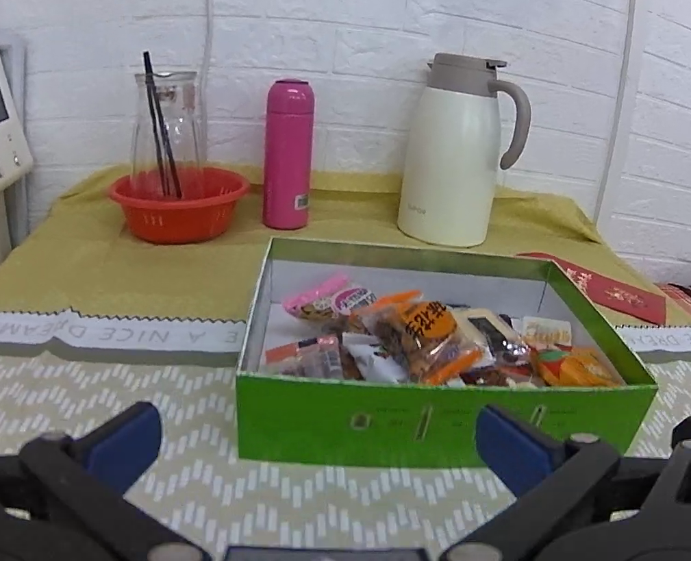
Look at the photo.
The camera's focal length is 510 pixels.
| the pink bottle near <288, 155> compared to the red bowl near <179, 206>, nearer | The red bowl. |
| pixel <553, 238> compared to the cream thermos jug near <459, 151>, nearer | The cream thermos jug near <459, 151>. |
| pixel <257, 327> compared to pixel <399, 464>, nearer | Pixel <399, 464>. |
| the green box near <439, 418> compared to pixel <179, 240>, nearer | The green box near <439, 418>. |
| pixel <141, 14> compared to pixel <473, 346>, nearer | Pixel <473, 346>. |
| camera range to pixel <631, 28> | 68 cm. |
